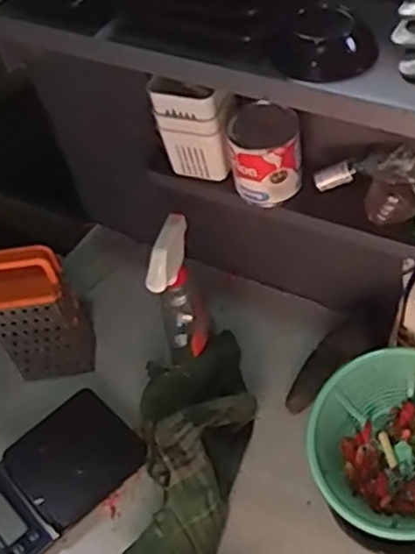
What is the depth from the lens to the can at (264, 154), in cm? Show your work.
Opposite edges: (263, 100), (263, 207)
True span across the view: about 11.1 cm
Apparent span = 207 - 100 = 107 px
Focal length: about 690 px
Distance = focal length * true span / apparent span = 690 * 11.1 / 107 = 71.6 cm
